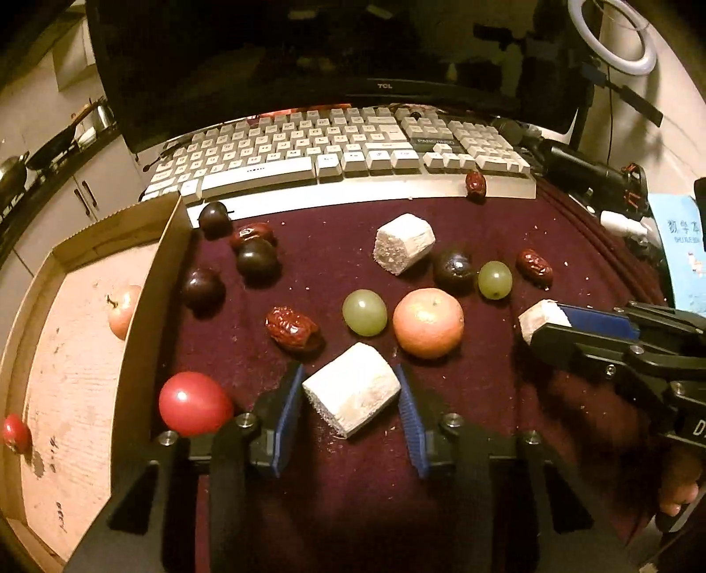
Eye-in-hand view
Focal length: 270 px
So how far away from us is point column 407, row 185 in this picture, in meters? Depth: 0.223 m.
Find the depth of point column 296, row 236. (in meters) Approximately 0.188 m.
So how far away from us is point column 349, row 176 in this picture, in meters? Looks like 0.227 m.
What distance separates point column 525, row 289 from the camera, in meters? 0.154 m or so.
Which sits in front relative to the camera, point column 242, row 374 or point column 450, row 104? It looks like point column 242, row 374 is nearer.
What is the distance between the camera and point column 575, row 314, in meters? Point column 575, row 314 sits about 0.100 m away.
